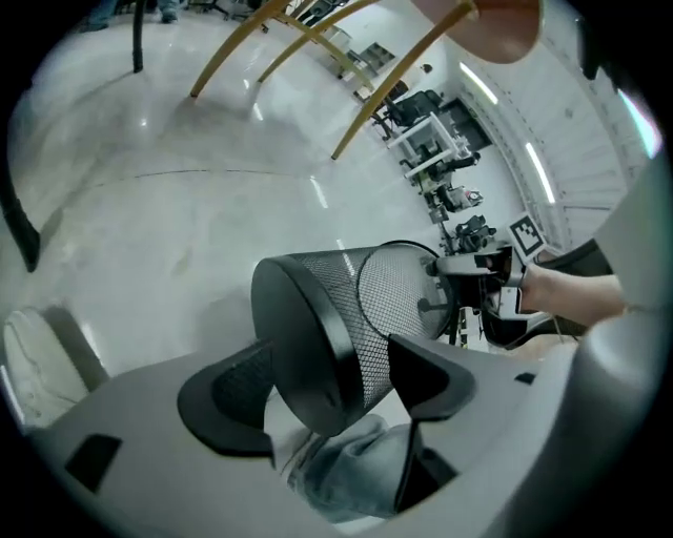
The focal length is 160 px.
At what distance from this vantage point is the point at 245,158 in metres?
0.289

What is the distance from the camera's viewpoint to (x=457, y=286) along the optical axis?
0.232 meters

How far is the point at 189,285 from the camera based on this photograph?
0.563ft

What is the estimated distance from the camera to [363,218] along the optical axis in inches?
22.85

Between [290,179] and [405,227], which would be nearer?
[290,179]

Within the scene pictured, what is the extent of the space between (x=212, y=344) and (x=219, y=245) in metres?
0.147

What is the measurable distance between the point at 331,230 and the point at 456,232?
4841 mm

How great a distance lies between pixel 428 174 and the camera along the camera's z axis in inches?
80.09

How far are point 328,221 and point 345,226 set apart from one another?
0.072 meters

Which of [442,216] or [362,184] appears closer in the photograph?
[362,184]

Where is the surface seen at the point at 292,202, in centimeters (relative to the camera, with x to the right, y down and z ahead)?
(-9.9, -14.8, 35.5)

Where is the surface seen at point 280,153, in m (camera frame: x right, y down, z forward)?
(-0.149, -0.305, 0.371)

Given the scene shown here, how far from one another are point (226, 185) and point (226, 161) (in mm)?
68

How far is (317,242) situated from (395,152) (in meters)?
2.833

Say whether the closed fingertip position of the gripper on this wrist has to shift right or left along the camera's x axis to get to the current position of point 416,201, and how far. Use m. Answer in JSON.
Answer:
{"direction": "right", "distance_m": 1.097}

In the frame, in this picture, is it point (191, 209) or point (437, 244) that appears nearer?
point (191, 209)

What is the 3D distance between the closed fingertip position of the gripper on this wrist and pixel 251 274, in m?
0.199

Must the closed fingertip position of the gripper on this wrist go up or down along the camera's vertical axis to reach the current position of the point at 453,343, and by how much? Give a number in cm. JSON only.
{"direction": "down", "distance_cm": 39.0}

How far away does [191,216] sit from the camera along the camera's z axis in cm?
19.2

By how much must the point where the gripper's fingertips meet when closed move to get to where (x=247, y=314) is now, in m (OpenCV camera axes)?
(-0.141, 0.023, 0.109)

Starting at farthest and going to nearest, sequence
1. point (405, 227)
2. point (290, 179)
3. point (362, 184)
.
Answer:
point (405, 227) > point (362, 184) > point (290, 179)

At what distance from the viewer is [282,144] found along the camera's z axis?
38.8 cm

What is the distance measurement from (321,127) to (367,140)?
802mm

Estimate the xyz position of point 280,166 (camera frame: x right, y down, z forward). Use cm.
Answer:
(-14.0, -25.3, 35.8)

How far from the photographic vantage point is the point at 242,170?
10.89 inches

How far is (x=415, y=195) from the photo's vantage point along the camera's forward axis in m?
2.019

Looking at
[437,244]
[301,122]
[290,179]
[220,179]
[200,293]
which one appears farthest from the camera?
[437,244]
